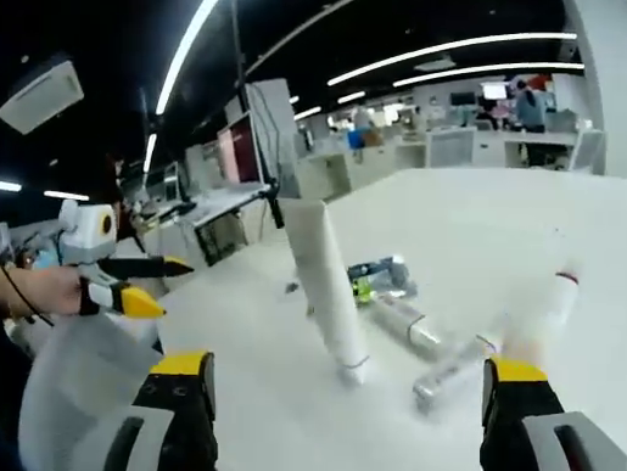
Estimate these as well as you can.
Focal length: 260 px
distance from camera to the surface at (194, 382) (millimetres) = 80
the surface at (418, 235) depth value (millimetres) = 491
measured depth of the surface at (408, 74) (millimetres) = 4703
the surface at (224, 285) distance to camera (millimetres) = 535
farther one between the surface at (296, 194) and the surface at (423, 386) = surface at (296, 194)
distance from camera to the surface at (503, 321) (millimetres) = 223
